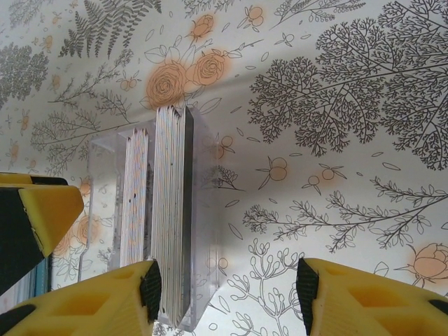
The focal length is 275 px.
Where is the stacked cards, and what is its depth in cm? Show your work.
Pixel: (157, 210)
Opposite edges: (169, 322), (174, 107)
Size in the image = √((174 - 169)² + (322 - 107)²) = 215 px
True size ≈ 8.8 cm
Depth = focal length × true size / size in the image = 275 × 8.8 / 215 = 11.3 cm
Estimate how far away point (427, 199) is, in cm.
14.1
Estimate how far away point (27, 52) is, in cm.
33.0
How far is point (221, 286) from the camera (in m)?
0.18
